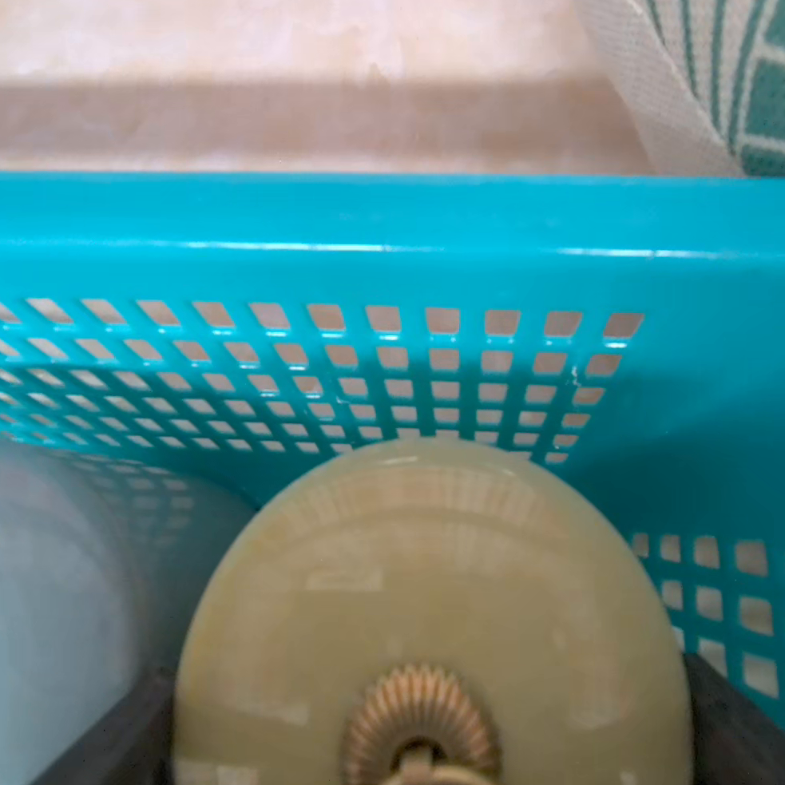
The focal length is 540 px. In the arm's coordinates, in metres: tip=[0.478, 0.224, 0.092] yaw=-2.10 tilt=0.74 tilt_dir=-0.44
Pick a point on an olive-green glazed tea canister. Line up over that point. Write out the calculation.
Olive-green glazed tea canister: pixel (430, 589)
Going straight down, the gripper lands at: (421, 703)
Offset right in the image ≈ 0.003 m
Offset up in the image ≈ 0.019 m
Image right, in the arm's axes = (cos(yaw), sin(yaw)) = (cos(-2.10), sin(-2.10)) = (-0.505, -0.863)
Image up, in the arm's axes = (-sin(yaw), cos(yaw)) = (0.863, -0.505)
Move = offset right × image right + offset up × image up = 0.003 × (-0.505, -0.863) + 0.019 × (0.863, -0.505) = (0.015, -0.012) m
Target = tip + move = (0.478, 0.224) + (0.015, -0.012) = (0.493, 0.212) m
Distance to move = √(0.015² + (-0.012)²) = 0.019 m
Lined up to begin with (within 0.02 m)? 0.019 < 0.02, so yes
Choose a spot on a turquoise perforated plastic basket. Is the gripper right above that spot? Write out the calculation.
Turquoise perforated plastic basket: pixel (397, 231)
Going straight down, the gripper lands at: (421, 703)
Offset right in the image ≈ -0.003 m
Offset up in the image ≈ 0.071 m
Image right, in the arm's axes = (cos(yaw), sin(yaw)) = (cos(-2.10), sin(-2.10)) = (-0.505, -0.863)
Image up, in the arm's axes = (-sin(yaw), cos(yaw)) = (0.863, -0.505)
Move = offset right × image right + offset up × image up = -0.003 × (-0.505, -0.863) + 0.071 × (0.863, -0.505) = (0.063, -0.033) m
Target = tip + move = (0.478, 0.224) + (0.063, -0.033) = (0.541, 0.191) m
Distance to move = √(0.063² + (-0.033)²) = 0.071 m
Lined up (within 0.02 m)? 0.071 ≥ 0.02, so no
